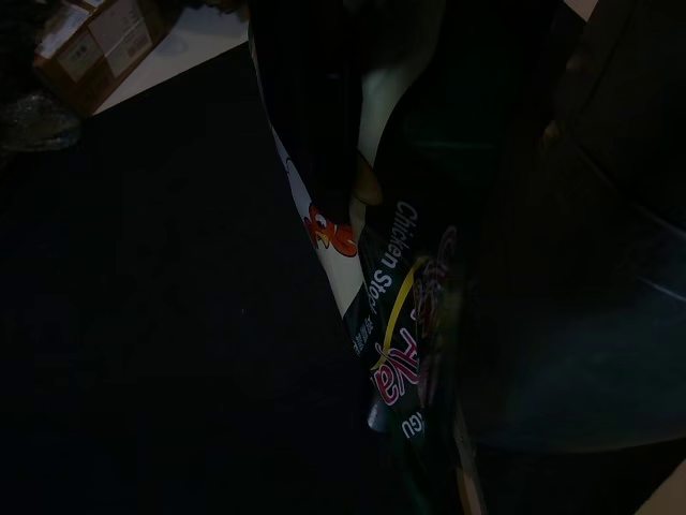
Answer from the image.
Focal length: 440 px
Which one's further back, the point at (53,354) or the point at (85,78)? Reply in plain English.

Ranking the point at (53,354) and the point at (85,78) by depth, the farther comes out as the point at (85,78).

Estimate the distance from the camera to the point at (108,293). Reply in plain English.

In camera coordinates, the point at (108,293) has a depth of 45.1 cm.

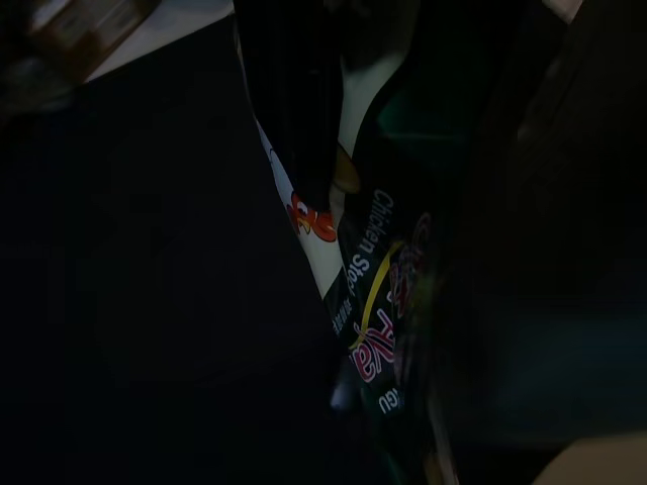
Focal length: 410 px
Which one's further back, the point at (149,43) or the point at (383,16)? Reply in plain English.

Ranking the point at (149,43) and the point at (383,16) by depth, the farther comes out as the point at (149,43).

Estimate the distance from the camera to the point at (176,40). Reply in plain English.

In camera coordinates, the point at (176,40) has a depth of 54.1 cm.

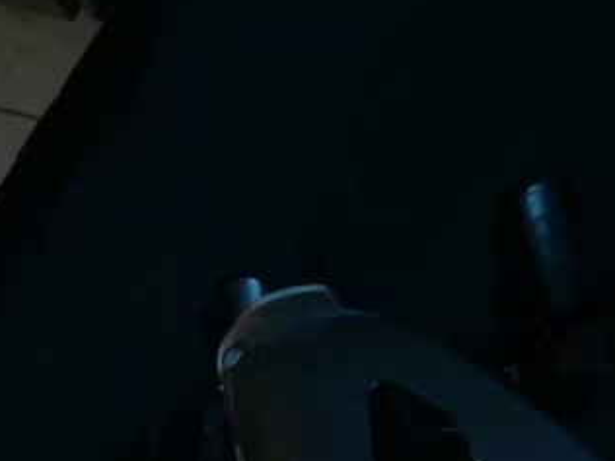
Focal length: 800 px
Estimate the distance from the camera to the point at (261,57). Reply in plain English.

In camera coordinates, the point at (261,57) has a depth of 64.8 cm.

